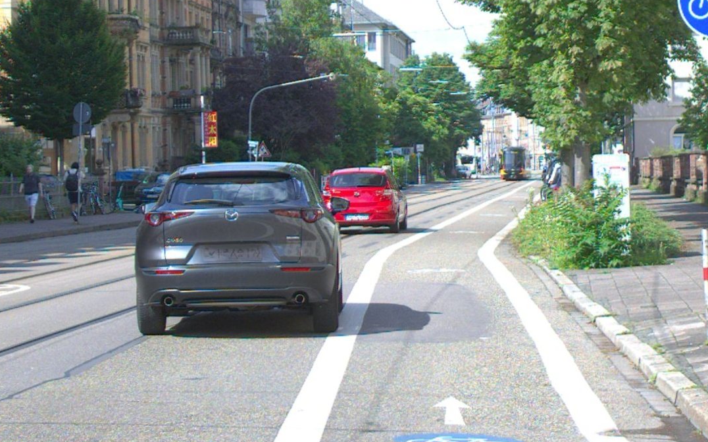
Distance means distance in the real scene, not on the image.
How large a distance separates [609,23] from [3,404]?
23964 mm

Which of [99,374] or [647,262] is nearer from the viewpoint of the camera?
[99,374]

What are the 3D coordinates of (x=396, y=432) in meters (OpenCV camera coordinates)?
(0.24, 1.19, 12.77)

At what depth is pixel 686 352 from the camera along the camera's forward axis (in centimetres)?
1730

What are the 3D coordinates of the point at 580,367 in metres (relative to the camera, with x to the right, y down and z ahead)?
(1.71, 1.10, 17.07)

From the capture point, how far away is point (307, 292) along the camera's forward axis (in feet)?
62.4

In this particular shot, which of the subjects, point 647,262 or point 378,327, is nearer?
point 378,327

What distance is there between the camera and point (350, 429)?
12.9 m

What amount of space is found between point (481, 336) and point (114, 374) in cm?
414

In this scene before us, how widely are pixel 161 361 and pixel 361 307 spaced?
5190mm

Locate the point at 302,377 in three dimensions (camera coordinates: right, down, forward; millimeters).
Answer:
(-362, 1092, 15890)

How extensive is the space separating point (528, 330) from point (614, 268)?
953 cm

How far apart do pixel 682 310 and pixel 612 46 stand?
51.6 feet

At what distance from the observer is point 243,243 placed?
1898 cm

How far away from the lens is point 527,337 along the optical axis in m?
19.7

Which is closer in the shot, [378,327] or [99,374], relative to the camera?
[99,374]

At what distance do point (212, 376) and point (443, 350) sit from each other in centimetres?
255

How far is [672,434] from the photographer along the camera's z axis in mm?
13244

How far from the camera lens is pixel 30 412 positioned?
13694 mm

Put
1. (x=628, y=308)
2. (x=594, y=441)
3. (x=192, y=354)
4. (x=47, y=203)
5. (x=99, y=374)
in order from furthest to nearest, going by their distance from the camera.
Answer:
(x=47, y=203), (x=628, y=308), (x=192, y=354), (x=99, y=374), (x=594, y=441)

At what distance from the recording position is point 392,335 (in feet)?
63.6

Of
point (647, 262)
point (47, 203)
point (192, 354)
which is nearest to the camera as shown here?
point (192, 354)

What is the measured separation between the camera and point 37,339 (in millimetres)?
19721
